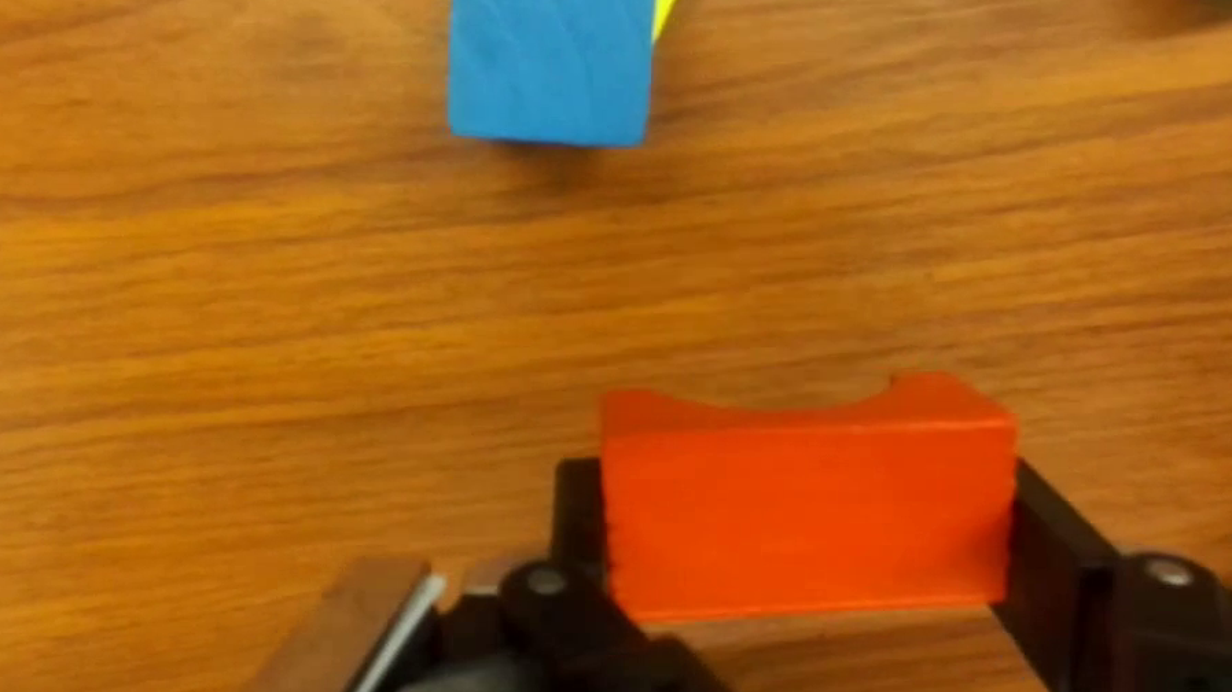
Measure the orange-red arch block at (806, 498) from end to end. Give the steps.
Real span ~ 5.9 cm
Endpoints: (606, 510), (1016, 486)
Span in pixels = sqrt((1016 - 606)**2 + (510 - 486)**2) = 411 px
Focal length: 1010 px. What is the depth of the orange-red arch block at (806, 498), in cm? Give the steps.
Distance from the camera = focal length * real span / span in pixels = 1010 * 5.9 / 411 = 14.5 cm
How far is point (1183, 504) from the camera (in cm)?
20.9
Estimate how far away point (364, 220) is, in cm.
19.1
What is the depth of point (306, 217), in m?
0.19
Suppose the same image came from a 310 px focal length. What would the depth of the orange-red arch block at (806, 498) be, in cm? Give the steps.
Distance from the camera = focal length * real span / span in pixels = 310 * 5.9 / 411 = 4.5 cm
